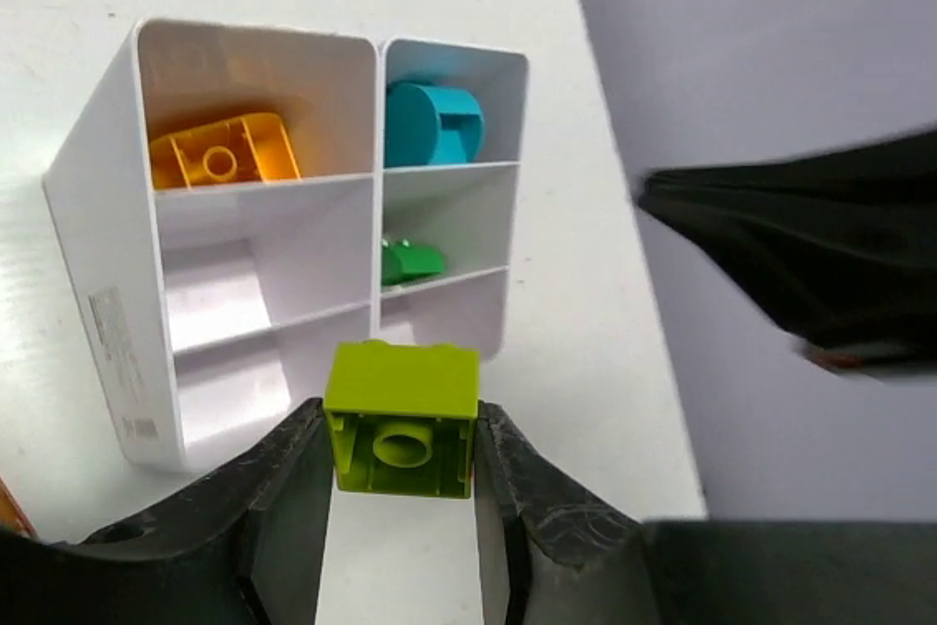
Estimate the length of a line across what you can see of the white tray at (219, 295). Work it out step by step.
Actual size ~ 21.4 cm
Edges: (60, 236), (507, 272)
Size in pixels = sqrt((507 - 60)**2 + (272 - 236)**2) = 448 px
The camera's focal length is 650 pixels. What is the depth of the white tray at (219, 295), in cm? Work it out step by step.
Depth = focal length * actual size / size in pixels = 650 * 21.4 / 448 = 31.0 cm
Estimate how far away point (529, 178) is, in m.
0.524
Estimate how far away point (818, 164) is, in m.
0.200
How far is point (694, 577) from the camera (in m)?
0.034
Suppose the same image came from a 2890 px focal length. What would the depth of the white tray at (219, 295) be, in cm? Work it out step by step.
Depth = focal length * actual size / size in pixels = 2890 * 21.4 / 448 = 138.0 cm
